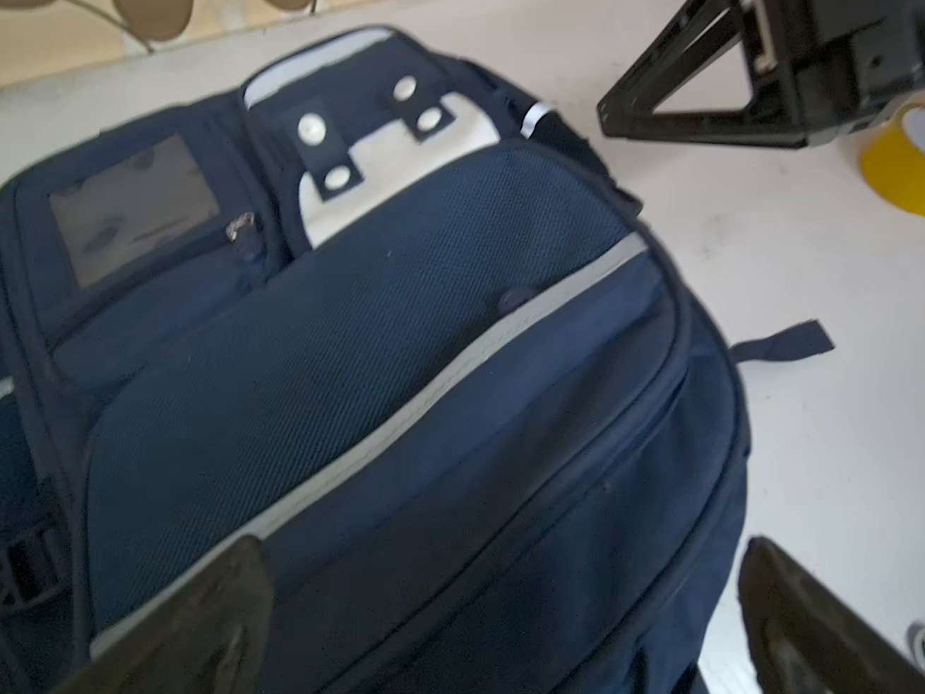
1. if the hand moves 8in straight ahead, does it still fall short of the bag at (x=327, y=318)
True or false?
false
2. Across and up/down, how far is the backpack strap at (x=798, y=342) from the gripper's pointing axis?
right 8.6in and down 4.0in
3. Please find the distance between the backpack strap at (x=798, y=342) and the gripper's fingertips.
13.4in
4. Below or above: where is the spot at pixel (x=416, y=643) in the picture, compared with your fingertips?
below
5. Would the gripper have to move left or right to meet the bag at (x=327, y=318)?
left
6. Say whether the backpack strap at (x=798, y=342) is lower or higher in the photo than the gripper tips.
higher
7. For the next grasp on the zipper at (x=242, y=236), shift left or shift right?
left
